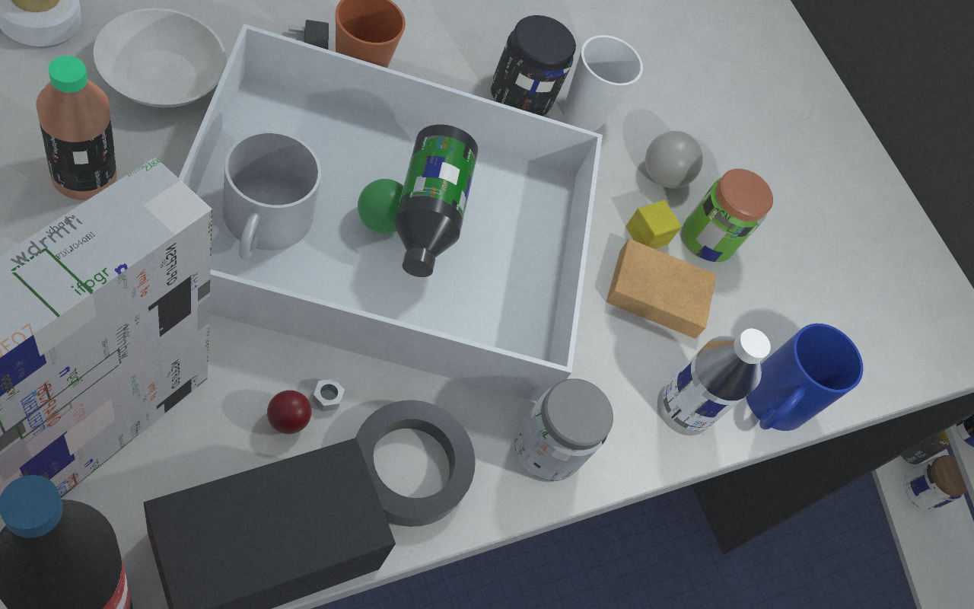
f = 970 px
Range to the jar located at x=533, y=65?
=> Its depth is about 1.079 meters.
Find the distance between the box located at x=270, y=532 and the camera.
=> 0.763 meters from the camera.
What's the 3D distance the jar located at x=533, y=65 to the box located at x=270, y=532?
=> They're about 0.588 meters apart.
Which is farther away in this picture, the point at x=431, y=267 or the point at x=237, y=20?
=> The more distant is the point at x=237, y=20.
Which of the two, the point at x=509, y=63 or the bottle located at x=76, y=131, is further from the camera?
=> I'd go with the point at x=509, y=63.
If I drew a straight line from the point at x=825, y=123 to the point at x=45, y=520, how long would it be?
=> Estimated: 1.087 meters.
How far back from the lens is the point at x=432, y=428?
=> Approximately 0.918 meters.
